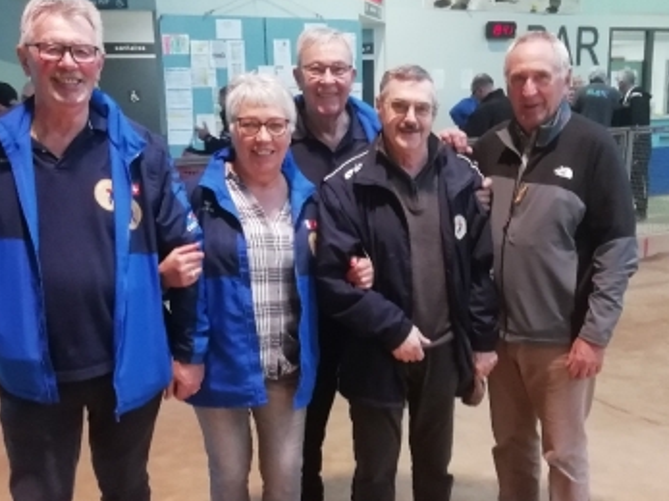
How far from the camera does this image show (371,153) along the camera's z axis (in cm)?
235

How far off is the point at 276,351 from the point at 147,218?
51 cm

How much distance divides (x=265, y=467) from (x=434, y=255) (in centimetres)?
78

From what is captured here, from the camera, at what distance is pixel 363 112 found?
2771 mm

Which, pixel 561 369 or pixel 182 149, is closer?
pixel 561 369

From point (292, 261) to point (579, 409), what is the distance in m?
0.95

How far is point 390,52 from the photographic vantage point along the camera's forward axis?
9.75 meters

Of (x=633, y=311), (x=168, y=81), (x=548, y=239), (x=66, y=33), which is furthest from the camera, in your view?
(x=168, y=81)

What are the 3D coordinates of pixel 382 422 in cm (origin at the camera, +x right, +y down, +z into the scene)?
(14, 48, 237)

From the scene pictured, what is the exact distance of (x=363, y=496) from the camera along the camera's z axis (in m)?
2.45

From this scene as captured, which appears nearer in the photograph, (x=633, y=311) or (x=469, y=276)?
(x=469, y=276)

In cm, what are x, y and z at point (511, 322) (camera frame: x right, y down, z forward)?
(51, 21, 245)

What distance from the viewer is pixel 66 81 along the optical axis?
197cm

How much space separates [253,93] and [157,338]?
668 mm

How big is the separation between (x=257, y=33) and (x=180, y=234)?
6139 mm

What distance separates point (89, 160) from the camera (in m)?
2.05

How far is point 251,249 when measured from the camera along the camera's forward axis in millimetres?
2268

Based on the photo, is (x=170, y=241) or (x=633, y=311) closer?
(x=170, y=241)

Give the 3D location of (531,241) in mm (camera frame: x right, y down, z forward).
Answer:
(547, -23, 2369)

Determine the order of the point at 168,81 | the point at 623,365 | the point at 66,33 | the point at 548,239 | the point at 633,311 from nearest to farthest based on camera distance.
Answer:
1. the point at 66,33
2. the point at 548,239
3. the point at 623,365
4. the point at 633,311
5. the point at 168,81

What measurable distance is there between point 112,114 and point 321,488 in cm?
150

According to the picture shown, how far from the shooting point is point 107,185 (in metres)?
2.04

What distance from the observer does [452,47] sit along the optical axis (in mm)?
10092
